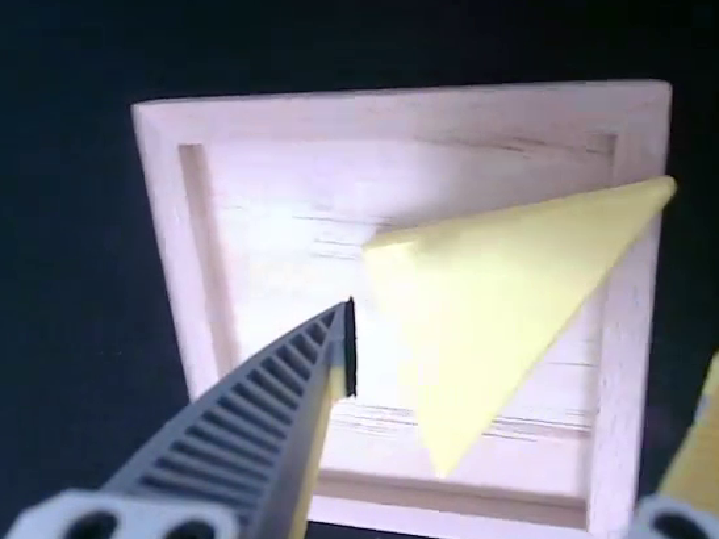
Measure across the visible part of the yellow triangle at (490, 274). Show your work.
True span ≈ 3.9 cm
Opposite edges: (427, 223), (562, 332)
Apparent span = sqrt((562 - 427)^2 + (332 - 223)^2) = 174 px
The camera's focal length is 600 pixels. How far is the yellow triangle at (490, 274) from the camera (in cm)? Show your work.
Distance = focal length * true span / apparent span = 600 * 3.9 / 174 = 13.4 cm
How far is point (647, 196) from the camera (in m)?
0.124
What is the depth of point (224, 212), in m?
0.156
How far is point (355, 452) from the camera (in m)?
0.170
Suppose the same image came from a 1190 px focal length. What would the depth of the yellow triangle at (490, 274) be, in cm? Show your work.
Distance = focal length * true span / apparent span = 1190 * 3.9 / 174 = 26.7 cm
